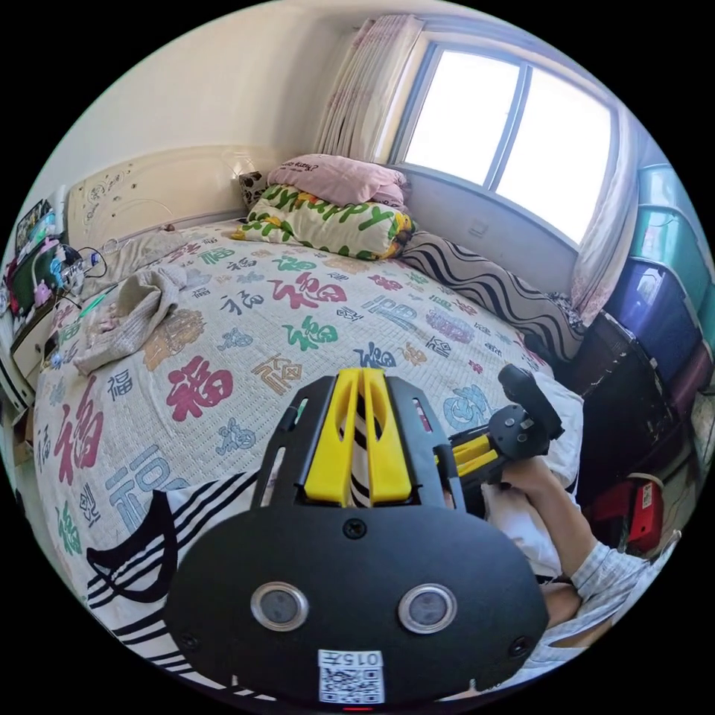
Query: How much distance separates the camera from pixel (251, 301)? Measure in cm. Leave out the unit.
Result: 48.2
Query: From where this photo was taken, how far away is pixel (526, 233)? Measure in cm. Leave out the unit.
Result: 82.4
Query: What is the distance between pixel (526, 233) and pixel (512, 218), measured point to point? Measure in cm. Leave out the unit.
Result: 11.9
